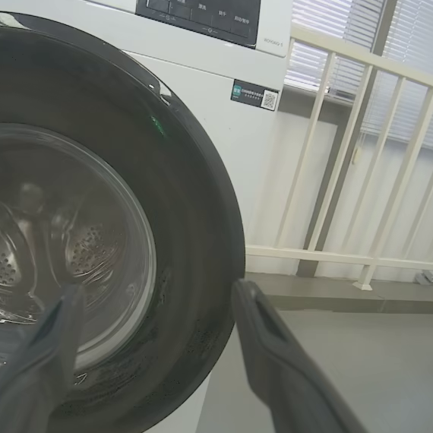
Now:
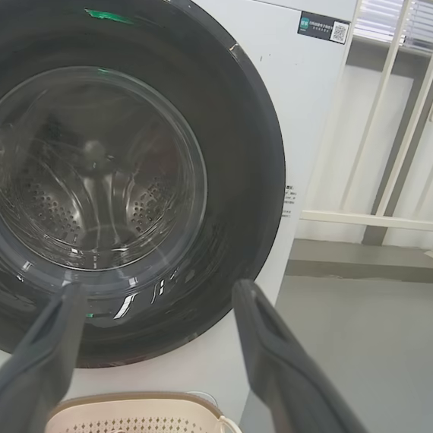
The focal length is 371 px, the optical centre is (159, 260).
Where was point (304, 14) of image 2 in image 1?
[236, 81]
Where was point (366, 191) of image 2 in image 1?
[298, 227]
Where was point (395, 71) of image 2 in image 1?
[321, 118]
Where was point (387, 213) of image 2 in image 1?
[318, 247]
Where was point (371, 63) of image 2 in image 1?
[300, 110]
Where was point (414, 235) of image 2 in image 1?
[342, 268]
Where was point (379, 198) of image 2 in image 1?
[310, 234]
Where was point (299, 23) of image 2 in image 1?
[232, 90]
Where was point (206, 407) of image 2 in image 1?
out of view
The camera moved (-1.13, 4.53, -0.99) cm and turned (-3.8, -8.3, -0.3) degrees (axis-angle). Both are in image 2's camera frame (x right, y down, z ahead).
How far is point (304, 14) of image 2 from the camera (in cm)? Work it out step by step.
Same point in image 1: (236, 81)
Lens distortion: too large to triangulate
Depth ≈ 44.0 cm
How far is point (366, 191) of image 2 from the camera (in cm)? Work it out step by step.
Same point in image 1: (298, 227)
Lens distortion: small
Without the rotation = (298, 227) rotated by (3.8, 8.3, 0.3) degrees = (365, 200)
Parallax in y = 200 - 191 = 9 px, too small to triangulate
Depth ≈ 175.4 cm
